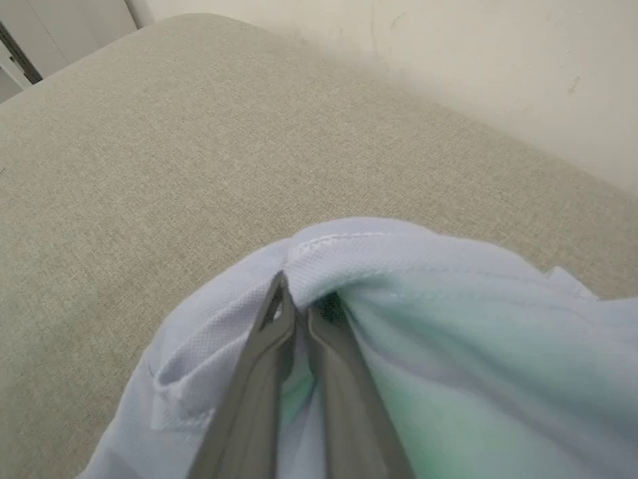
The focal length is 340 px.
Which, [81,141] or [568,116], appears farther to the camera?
[568,116]

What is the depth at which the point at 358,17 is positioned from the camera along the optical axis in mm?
473

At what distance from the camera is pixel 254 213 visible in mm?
236

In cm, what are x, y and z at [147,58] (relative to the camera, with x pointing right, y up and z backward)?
(-20.6, 21.7, -38.6)

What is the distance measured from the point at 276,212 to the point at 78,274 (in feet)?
0.459

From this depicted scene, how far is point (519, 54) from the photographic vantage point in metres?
0.369

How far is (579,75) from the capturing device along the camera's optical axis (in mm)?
345

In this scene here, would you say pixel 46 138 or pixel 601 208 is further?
pixel 46 138

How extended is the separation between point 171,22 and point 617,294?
0.581 m

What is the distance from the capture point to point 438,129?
0.308 meters

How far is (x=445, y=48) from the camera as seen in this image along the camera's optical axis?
0.420 m

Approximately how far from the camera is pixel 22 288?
215mm

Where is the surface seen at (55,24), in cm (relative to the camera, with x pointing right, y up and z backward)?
(-62.6, 51.1, -73.3)

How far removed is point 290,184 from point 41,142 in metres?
0.253

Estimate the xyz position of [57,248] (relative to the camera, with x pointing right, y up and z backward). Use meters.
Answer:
(-0.189, -0.007, -0.229)

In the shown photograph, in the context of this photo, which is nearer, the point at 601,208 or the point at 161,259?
the point at 161,259

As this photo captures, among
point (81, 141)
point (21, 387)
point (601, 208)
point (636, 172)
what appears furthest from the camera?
point (636, 172)

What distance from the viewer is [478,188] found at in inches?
10.17

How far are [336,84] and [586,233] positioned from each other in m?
0.257

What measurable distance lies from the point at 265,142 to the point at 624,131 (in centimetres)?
36.9

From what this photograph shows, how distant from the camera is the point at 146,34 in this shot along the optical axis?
0.436 meters

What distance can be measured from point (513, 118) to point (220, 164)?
366 mm

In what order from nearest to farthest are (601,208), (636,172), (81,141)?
(601,208), (81,141), (636,172)
